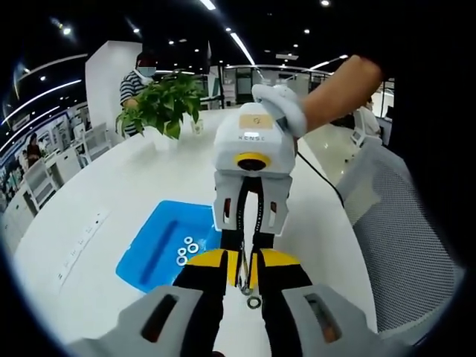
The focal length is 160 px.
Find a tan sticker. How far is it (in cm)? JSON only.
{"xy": [248, 120], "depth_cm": 11.4}
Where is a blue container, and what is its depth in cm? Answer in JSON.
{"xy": [147, 265], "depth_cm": 19.6}
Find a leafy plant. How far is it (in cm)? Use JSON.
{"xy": [164, 100], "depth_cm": 45.7}
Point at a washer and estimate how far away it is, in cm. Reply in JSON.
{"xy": [194, 247], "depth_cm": 24.0}
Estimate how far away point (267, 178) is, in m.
0.16
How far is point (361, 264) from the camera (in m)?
0.18
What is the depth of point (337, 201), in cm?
32.7
